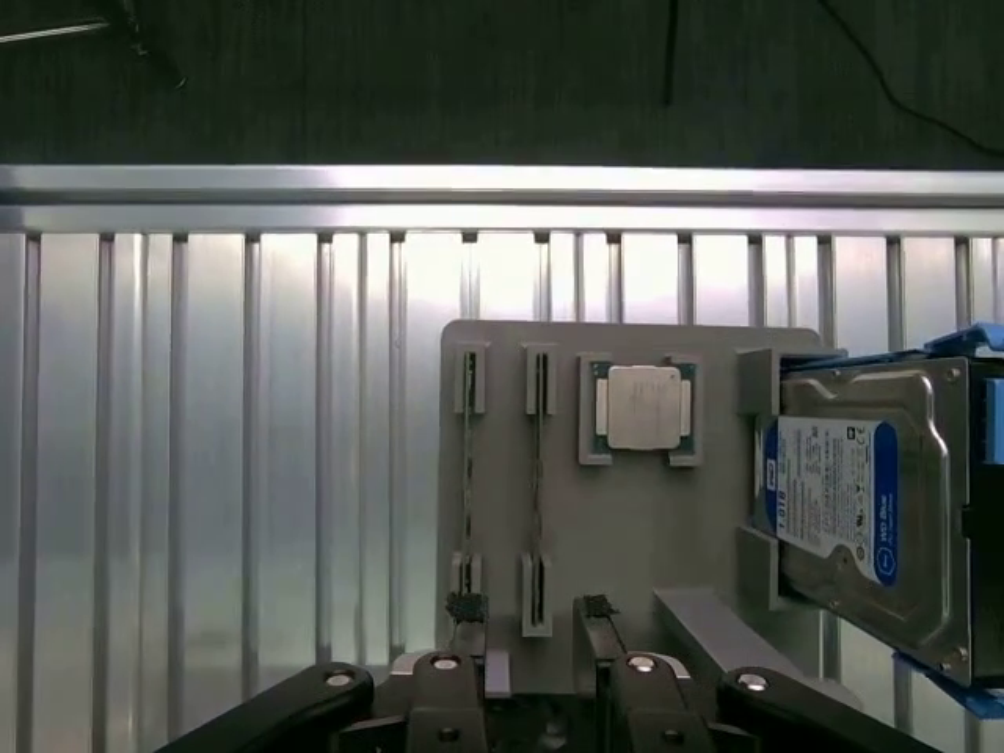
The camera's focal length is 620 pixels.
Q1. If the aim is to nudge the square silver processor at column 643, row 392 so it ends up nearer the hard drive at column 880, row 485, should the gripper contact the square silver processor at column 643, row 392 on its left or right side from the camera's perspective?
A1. left

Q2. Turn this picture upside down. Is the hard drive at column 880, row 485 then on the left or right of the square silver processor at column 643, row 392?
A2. left

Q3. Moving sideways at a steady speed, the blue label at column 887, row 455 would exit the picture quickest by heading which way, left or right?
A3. right

